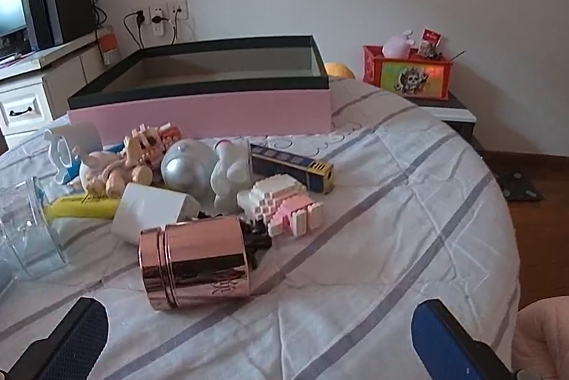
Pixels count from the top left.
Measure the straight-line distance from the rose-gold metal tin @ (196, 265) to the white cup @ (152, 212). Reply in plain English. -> roughly 7 cm
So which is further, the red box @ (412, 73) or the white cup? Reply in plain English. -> My answer is the red box.
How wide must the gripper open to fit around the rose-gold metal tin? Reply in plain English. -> Probably around 5 cm.
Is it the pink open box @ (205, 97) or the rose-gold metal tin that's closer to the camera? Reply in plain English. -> The rose-gold metal tin, by the look of it.
